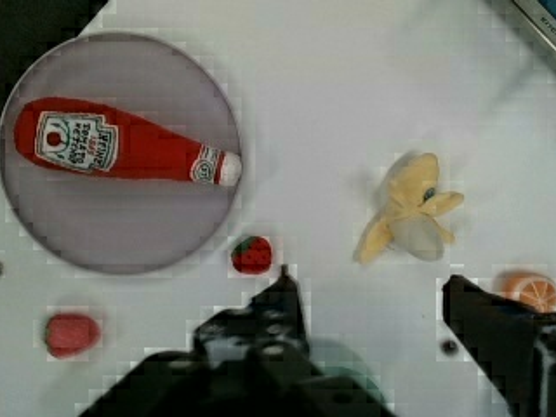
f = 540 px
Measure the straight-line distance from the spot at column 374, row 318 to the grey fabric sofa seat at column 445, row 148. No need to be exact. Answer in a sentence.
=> The camera can't see the grey fabric sofa seat from here.
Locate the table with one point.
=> column 379, row 96
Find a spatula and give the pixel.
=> I can't answer that: there isn't a spatula in the photo.
